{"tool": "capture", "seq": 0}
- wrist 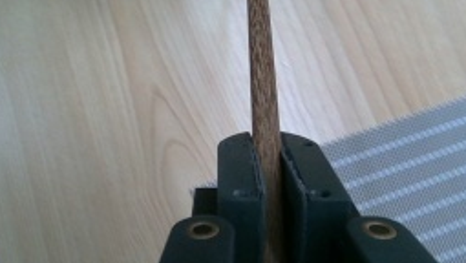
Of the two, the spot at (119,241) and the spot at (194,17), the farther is the spot at (194,17).
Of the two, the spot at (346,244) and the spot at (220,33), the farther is the spot at (220,33).
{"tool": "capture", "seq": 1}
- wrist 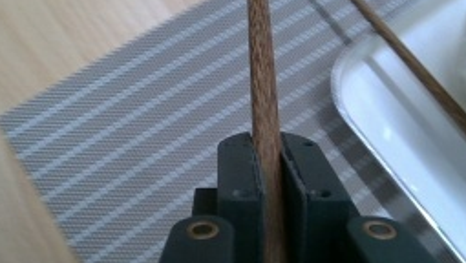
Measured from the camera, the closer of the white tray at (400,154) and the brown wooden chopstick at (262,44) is the brown wooden chopstick.
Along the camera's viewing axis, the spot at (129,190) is 0.198 metres out.
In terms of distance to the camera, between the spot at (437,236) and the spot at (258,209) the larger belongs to the spot at (437,236).
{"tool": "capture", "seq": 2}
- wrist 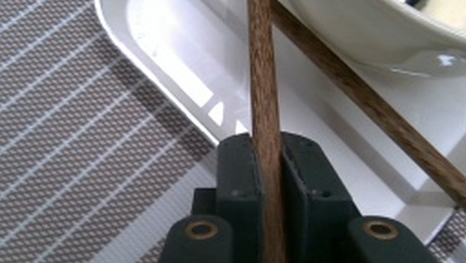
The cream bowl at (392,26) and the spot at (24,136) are 0.126 metres apart.
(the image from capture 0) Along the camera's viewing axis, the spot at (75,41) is 0.222 metres out.
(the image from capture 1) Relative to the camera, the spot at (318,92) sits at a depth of 0.222 metres.
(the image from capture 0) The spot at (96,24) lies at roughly 0.225 metres from the camera.
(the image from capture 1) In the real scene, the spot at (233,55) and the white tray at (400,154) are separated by 0.106 metres, point to point.
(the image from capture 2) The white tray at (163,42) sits 0.155 metres from the camera.
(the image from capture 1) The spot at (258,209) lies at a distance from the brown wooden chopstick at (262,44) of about 0.066 metres.
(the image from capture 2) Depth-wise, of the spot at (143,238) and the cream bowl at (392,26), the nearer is the cream bowl at (392,26).
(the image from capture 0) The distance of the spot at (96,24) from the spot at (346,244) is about 0.201 metres.
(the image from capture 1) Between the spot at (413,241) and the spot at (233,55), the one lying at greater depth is the spot at (233,55).
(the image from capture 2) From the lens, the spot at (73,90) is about 0.149 metres away.
